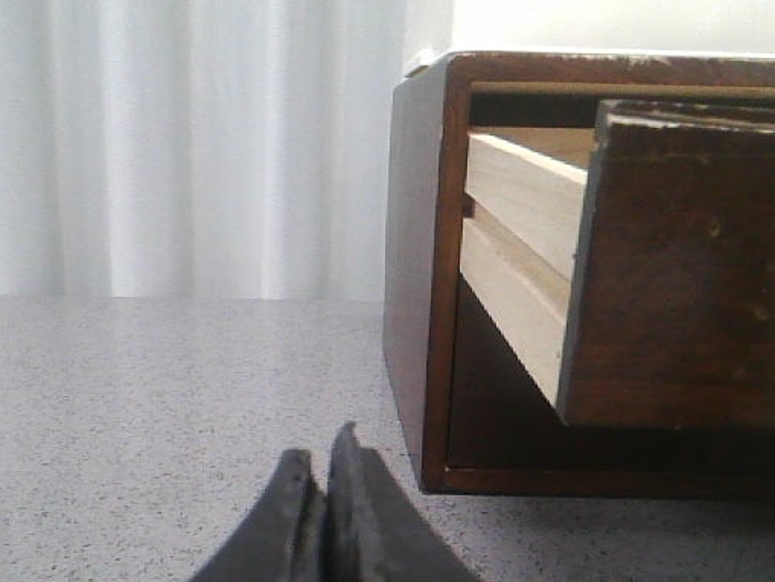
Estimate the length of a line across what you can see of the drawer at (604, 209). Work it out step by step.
True size: about 20.8 cm
Opposite edges: (599, 494), (607, 56)
Size in pixels = sqrt((607 - 599)^2 + (494 - 56)^2) = 438 px
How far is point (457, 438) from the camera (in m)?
0.37
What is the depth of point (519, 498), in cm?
37.7
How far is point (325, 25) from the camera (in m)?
0.73
